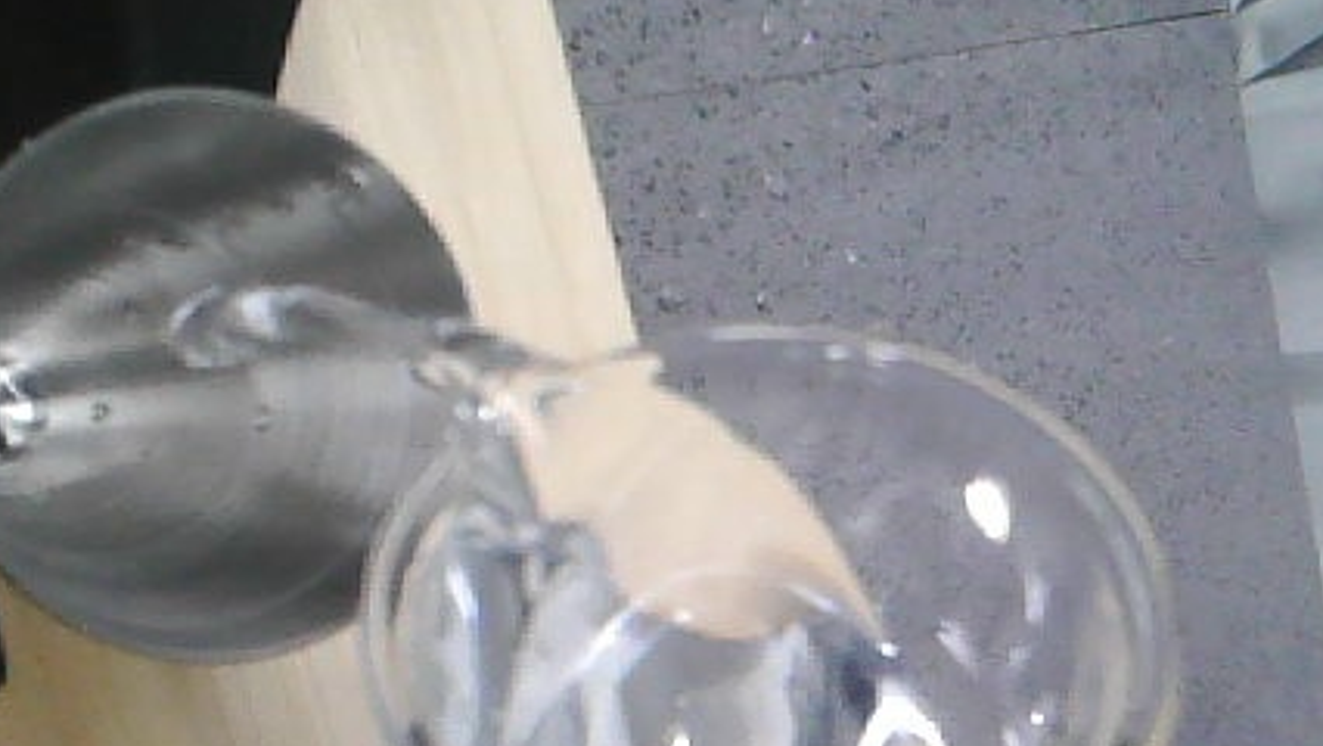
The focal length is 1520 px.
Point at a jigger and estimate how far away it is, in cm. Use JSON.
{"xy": [181, 371], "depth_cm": 12.7}
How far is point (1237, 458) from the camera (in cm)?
55.8
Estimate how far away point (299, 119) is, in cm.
12.4
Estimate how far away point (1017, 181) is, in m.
0.465
